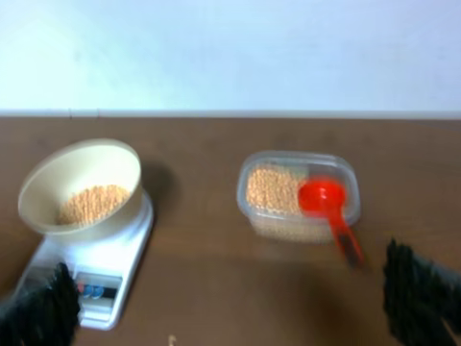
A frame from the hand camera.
Lining my fingers up with the red scoop takes a sideways move of 0.139 m right.
In the left-right direction, the white scale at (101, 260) is displaced from the claw by 0.162 m left.
Depth-wise, along the approach, the red scoop lies in front of the fingers by 0.307 m.
